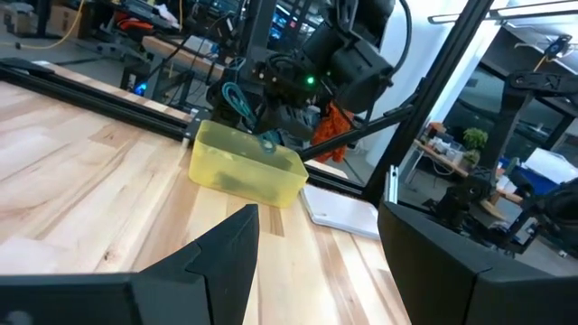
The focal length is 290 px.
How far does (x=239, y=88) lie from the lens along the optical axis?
50.4 centimetres

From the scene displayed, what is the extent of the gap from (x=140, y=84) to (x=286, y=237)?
7.275ft

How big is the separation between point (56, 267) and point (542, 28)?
6.164 metres

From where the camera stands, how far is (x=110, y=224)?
0.966 ft

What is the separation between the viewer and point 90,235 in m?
0.272

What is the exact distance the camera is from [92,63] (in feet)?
10.214

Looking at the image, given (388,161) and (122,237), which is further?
(388,161)

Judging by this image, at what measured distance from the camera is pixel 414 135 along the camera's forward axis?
1.991ft

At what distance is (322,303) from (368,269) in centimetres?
12.8

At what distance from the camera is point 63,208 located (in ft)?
0.942

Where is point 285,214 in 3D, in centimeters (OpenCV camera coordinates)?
(-1.0, 7.8, 46.9)

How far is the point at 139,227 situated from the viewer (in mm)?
308

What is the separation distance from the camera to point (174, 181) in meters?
0.418

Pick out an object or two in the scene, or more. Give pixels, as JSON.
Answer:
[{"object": "teal cable", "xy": [237, 100]}]

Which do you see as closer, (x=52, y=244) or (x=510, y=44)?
(x=52, y=244)

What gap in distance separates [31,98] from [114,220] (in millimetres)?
318

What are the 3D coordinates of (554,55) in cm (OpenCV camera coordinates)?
(409.9, -172.0, 453.1)

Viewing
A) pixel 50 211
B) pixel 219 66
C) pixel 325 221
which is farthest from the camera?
pixel 219 66
